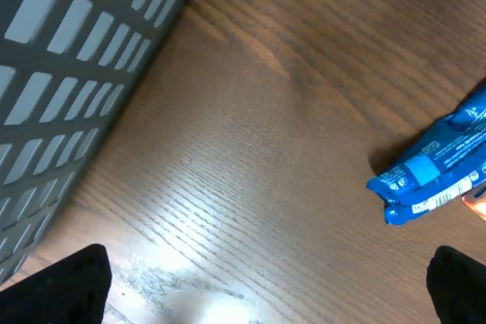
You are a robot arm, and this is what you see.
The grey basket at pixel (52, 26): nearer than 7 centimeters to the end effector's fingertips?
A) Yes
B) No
B
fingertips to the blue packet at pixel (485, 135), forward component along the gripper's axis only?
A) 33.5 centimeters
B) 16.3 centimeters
B
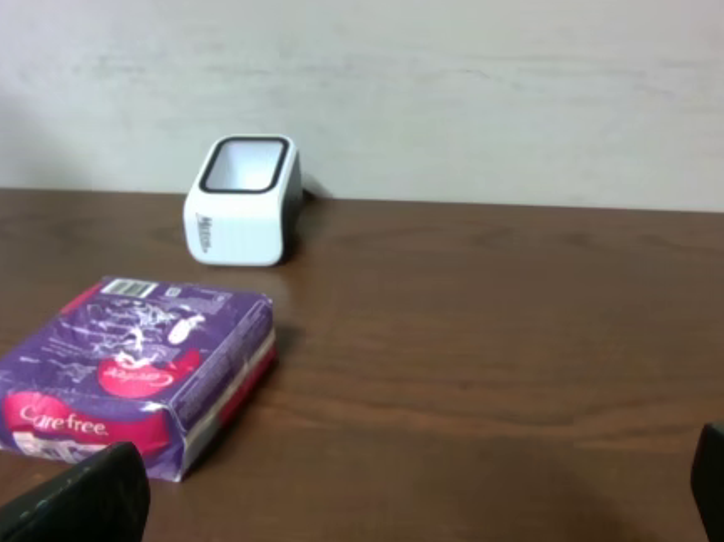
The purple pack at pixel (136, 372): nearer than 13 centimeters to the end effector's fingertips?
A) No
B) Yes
A
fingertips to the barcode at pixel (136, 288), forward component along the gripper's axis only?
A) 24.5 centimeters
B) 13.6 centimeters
A
